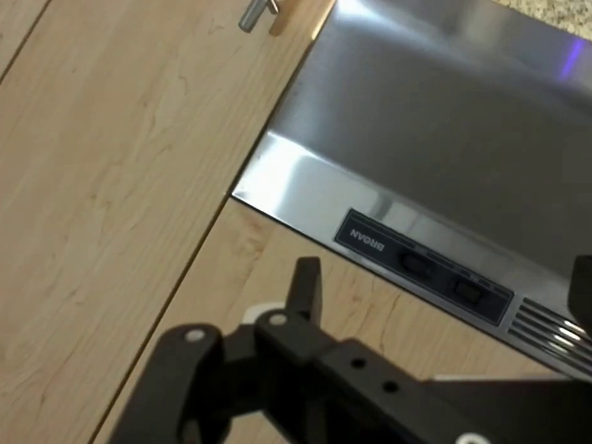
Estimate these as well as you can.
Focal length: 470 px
Query: Give your best guess for how wide the black control strip at pixel <366, 237> is. (in centimeters) Reply in plain English.
Result: Side to side, the width of the black control strip at pixel <366, 237> is about 2.8 centimeters.
Query: What's the overall length of the black control strip at pixel <366, 237>, in centimeters? Reply in plain English.
Result: Physically, the black control strip at pixel <366, 237> is about 14.2 centimeters in length.
